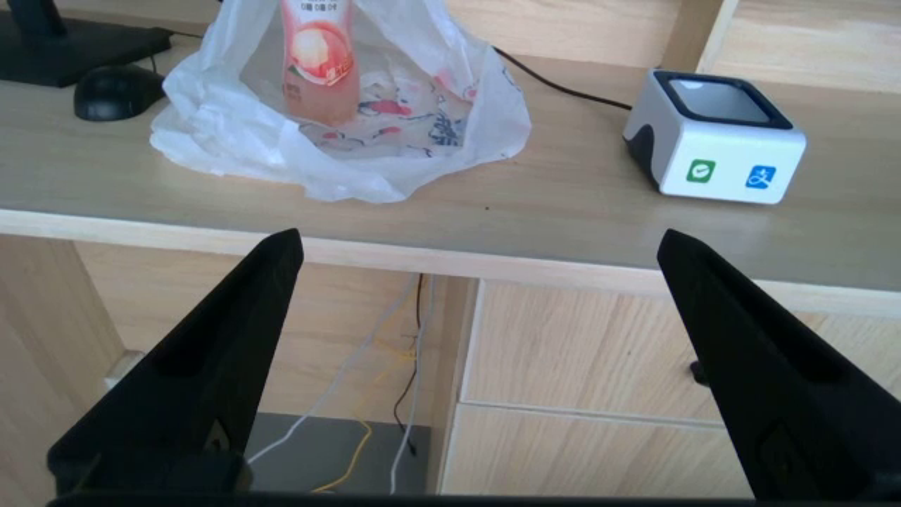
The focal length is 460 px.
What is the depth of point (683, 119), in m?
0.330
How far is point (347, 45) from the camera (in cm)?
38.9
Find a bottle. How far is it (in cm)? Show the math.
Position in the image: (320, 64)
Opposite edges: (284, 63), (355, 62)
Size in the image = √((355 - 284)² + (63 - 62)²) = 71 px
True size ≈ 6.0 cm
Distance = focal length · true size / size in the image = 460 · 6.0 / 71 = 38.9 cm
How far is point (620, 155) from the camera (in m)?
0.397
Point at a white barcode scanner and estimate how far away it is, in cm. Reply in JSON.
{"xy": [714, 142], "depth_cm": 32.9}
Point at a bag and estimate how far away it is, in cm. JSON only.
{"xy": [442, 121], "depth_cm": 38.9}
